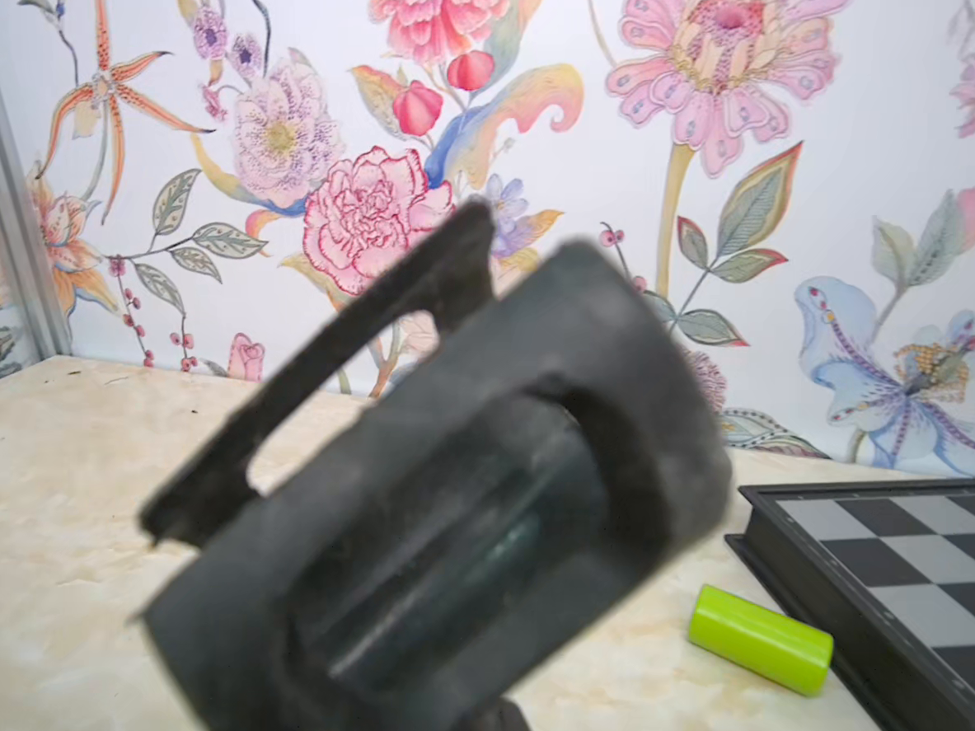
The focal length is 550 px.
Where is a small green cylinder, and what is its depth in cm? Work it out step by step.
Position in the image: (737, 629)
Opposite edges: (749, 668), (772, 611)
Span in the image = sqrt((772 - 749)**2 + (668 - 611)**2) = 61 px
Real span ~ 2.9 cm
Distance = focal length * real span / span in the image = 550 * 2.9 / 61 = 26.1 cm
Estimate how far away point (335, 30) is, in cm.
48.0
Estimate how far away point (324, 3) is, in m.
0.47
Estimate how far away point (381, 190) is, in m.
0.52
